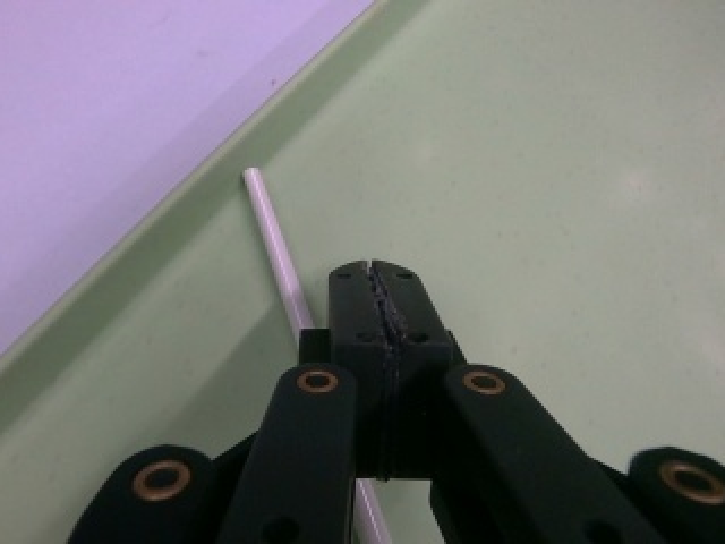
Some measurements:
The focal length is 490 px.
As the crow flies, pixel column 150, row 404 to the stick at pixel column 273, row 234 is 0.05 m.
The range from the camera to pixel column 313, row 454 is 0.06 m.
The stick at pixel column 273, row 234 has a depth from the camera of 0.12 m.
